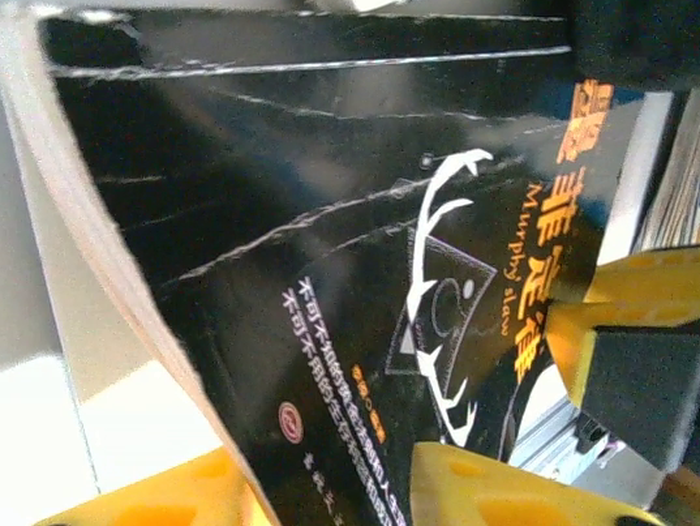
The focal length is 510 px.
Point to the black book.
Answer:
(347, 226)

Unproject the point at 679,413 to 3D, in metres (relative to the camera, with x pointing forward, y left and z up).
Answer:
(0.169, -0.109, -0.050)

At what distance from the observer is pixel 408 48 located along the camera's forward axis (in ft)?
0.371

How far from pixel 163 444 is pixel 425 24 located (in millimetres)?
119

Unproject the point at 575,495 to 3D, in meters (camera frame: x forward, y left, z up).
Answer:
(0.070, -0.031, -0.032)

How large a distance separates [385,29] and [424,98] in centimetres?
1.9

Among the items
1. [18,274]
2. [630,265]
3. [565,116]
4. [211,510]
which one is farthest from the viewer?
[630,265]

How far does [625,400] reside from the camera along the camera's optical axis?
0.181 m

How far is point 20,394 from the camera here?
3.88 inches

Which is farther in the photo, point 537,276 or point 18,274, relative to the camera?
point 537,276

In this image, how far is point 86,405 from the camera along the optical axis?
109 millimetres

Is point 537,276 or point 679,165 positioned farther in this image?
point 679,165

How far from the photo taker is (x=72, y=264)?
0.314ft

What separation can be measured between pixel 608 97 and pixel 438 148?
8.9cm

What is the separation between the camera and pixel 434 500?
7.1cm

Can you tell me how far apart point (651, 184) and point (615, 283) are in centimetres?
7.9

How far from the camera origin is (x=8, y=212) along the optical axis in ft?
0.280

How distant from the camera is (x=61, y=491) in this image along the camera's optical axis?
4.46 inches
